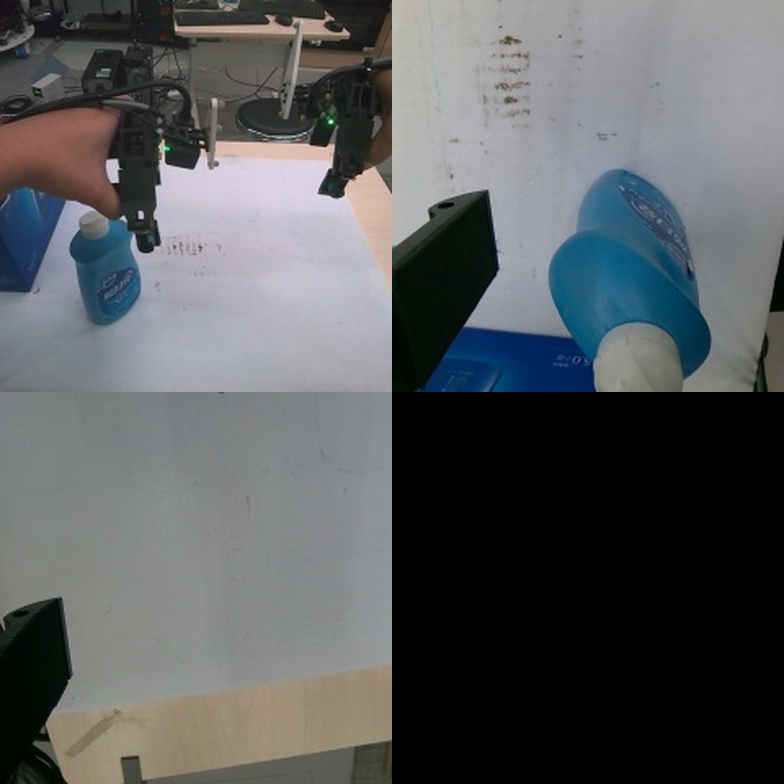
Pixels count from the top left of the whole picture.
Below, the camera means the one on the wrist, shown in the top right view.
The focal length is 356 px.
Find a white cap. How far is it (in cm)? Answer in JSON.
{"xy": [637, 360], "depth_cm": 12.5}
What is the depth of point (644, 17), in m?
0.27
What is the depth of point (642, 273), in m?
0.15
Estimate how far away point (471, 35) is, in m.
0.28
